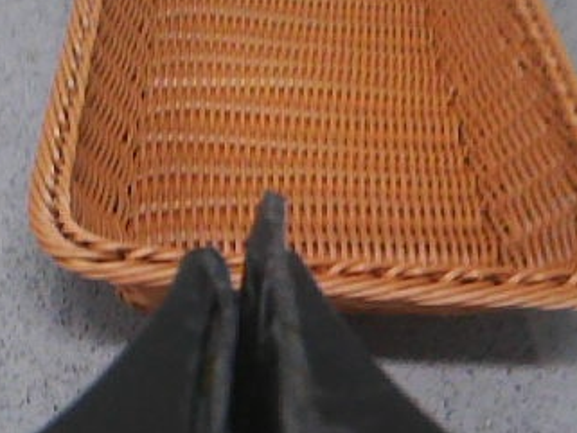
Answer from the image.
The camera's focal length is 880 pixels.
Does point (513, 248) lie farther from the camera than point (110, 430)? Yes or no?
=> yes
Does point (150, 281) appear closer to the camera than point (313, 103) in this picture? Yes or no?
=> yes
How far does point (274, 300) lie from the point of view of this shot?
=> ~0.102 m
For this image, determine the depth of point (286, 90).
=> ~0.471 m
